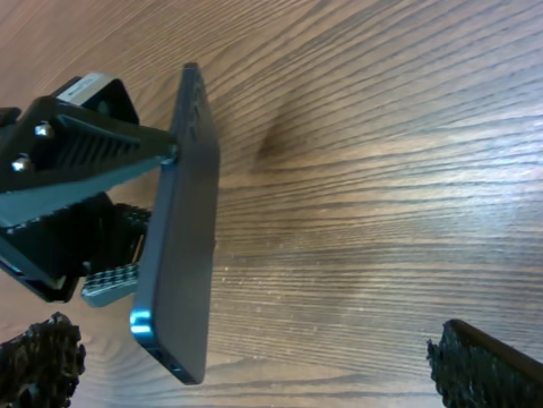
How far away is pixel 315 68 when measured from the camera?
0.29 m

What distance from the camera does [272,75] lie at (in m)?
0.31

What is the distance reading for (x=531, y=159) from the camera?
0.21 meters

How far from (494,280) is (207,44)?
1.015 ft

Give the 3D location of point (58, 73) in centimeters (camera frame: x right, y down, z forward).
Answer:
(-31.4, -19.3, 52.9)

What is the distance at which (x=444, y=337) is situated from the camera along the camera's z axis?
0.10 m

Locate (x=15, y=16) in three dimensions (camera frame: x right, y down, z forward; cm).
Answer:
(-44.5, -32.5, 62.0)

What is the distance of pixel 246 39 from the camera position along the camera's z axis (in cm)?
32.7

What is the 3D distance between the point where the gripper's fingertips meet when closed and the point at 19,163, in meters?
0.12

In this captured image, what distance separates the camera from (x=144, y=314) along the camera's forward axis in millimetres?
115

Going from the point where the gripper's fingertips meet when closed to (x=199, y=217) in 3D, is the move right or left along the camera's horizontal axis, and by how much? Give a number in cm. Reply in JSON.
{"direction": "left", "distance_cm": 3.3}

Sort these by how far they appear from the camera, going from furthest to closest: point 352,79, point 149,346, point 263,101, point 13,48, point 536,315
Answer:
point 13,48, point 263,101, point 352,79, point 536,315, point 149,346

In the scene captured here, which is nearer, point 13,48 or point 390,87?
point 390,87

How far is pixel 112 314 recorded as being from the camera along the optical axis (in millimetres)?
446

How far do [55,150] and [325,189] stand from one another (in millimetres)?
183

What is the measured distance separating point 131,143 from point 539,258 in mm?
223

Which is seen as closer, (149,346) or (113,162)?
(149,346)

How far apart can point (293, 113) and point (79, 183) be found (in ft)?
0.62

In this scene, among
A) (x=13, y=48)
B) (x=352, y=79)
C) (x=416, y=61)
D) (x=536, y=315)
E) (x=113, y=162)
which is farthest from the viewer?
(x=13, y=48)

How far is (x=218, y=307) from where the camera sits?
0.34 metres

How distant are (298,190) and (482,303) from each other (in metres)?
0.15

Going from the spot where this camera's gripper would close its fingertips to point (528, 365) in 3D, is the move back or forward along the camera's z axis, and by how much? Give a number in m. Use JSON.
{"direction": "back", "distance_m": 0.026}

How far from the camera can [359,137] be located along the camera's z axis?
0.874ft

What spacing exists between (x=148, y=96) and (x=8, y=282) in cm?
47.6

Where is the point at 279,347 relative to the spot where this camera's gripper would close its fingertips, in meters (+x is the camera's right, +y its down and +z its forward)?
(0.009, 0.085, 0.211)

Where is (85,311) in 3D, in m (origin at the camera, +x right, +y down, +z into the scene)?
(-0.249, 0.143, 0.483)

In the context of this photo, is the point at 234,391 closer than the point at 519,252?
No
